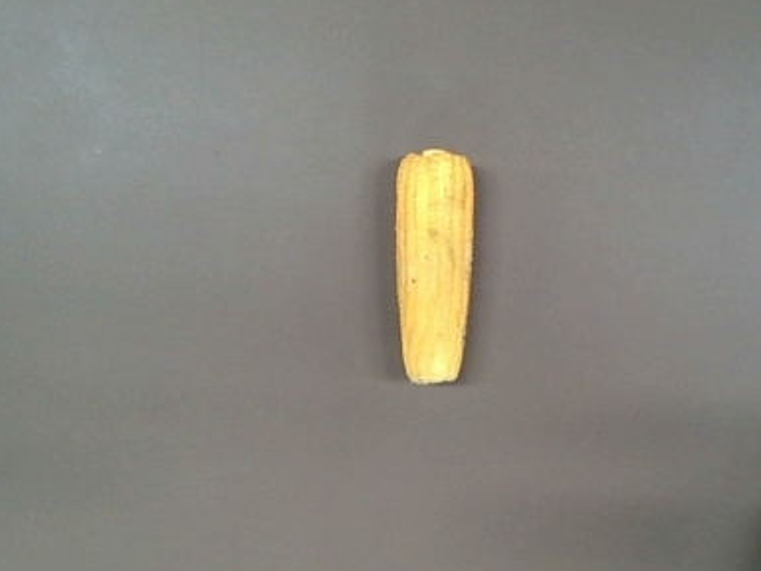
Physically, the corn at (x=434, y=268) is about 0.154 m in length.
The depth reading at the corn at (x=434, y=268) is 0.502 m.
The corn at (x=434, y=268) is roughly 0.050 m across.
